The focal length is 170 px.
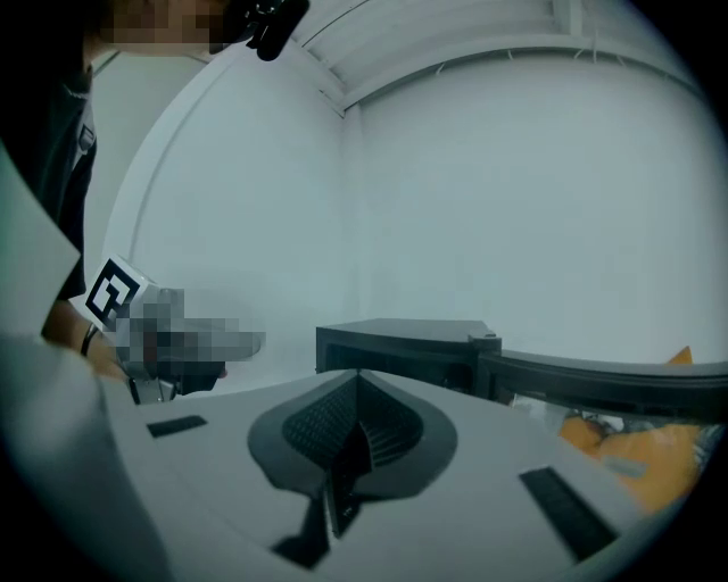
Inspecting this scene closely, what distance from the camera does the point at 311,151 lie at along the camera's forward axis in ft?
2.676

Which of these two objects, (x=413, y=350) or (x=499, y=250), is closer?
(x=413, y=350)

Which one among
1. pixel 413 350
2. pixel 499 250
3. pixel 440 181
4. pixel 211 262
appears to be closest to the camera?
pixel 413 350

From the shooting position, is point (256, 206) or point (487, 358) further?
point (256, 206)

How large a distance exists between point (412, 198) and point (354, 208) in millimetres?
341

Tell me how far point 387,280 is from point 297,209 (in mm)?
554

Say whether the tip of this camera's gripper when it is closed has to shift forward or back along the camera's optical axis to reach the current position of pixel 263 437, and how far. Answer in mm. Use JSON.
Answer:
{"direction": "back", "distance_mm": 67}

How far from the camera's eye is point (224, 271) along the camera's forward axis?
1.611ft

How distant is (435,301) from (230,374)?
0.841 metres

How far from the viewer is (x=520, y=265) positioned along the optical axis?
0.523m

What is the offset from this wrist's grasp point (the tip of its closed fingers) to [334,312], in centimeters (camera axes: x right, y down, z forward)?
(-14.9, 7.4, 81.0)

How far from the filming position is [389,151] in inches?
34.43

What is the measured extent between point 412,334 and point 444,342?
0.073 meters

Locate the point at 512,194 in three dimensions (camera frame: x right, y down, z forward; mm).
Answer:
(621, -393, 532)

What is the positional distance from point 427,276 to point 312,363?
0.668m

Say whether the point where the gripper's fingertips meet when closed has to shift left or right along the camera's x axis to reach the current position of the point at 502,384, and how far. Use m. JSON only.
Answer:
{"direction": "right", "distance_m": 0.163}

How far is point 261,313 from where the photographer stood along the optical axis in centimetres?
59.4

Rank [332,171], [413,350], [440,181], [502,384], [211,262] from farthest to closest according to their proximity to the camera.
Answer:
[332,171], [440,181], [211,262], [413,350], [502,384]

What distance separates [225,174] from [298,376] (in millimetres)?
888

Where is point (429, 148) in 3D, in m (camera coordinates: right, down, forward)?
(0.353, -0.757, 0.740)

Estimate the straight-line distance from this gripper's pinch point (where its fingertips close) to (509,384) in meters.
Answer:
0.179

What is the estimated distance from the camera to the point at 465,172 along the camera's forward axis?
2.109 ft

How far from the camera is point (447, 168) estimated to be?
27.11 inches

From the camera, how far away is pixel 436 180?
2.366ft

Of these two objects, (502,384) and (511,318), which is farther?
(511,318)

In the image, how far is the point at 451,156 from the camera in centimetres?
67.8

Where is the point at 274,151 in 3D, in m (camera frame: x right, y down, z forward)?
(-0.423, -0.651, 0.633)
